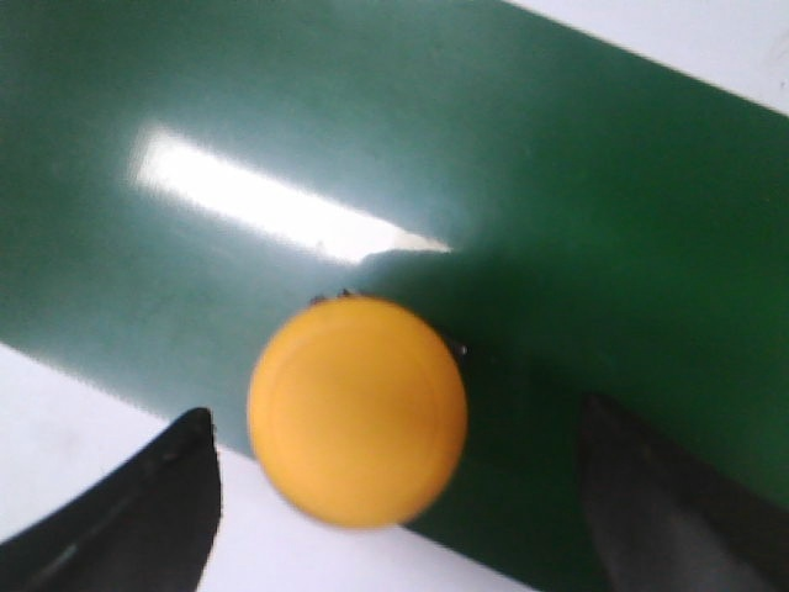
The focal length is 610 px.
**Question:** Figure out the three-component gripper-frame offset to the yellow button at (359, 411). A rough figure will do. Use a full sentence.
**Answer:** Measured from the fingertips in the gripper frame, the yellow button at (359, 411) lies 1 cm to the left, 1 cm up and 0 cm forward.

